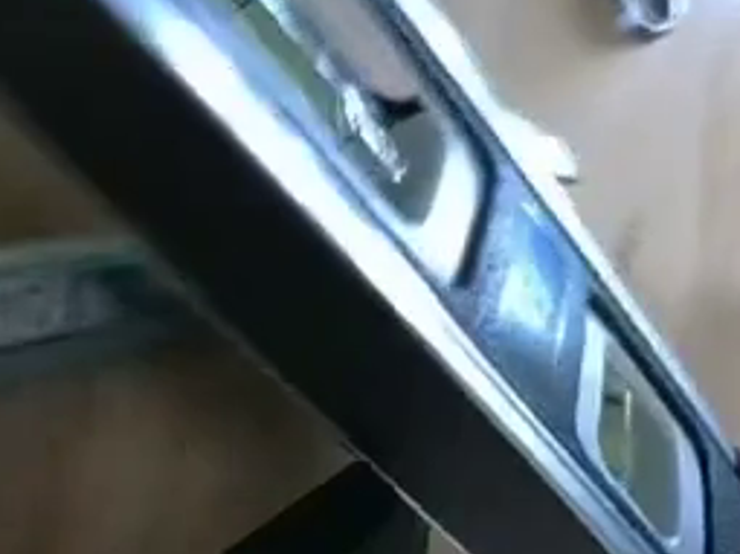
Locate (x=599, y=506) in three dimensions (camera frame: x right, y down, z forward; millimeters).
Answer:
(19, 19, 74)

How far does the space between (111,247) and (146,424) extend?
15mm

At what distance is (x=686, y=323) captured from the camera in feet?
0.443

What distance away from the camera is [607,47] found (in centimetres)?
12.6

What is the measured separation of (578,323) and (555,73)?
0.149ft

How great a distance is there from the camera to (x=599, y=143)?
123mm

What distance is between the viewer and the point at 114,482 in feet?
0.257

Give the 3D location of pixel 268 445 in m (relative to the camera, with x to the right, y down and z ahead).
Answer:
(-0.009, 0.015, 0.088)

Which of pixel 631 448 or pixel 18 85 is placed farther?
pixel 631 448

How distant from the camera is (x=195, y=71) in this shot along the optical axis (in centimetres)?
5.7

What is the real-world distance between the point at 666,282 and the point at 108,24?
9.7 centimetres

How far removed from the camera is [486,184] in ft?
0.267

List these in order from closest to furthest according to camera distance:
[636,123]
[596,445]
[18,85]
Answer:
1. [18,85]
2. [596,445]
3. [636,123]

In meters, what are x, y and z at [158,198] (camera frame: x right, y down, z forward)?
(-0.013, -0.005, 0.061)

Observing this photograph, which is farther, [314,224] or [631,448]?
[631,448]

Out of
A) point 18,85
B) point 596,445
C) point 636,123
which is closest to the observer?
point 18,85

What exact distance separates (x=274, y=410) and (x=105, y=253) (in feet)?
0.069

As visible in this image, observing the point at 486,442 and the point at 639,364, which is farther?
the point at 639,364

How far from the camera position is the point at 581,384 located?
80mm

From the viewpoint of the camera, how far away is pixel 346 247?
0.203 feet

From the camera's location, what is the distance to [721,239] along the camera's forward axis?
5.64 inches
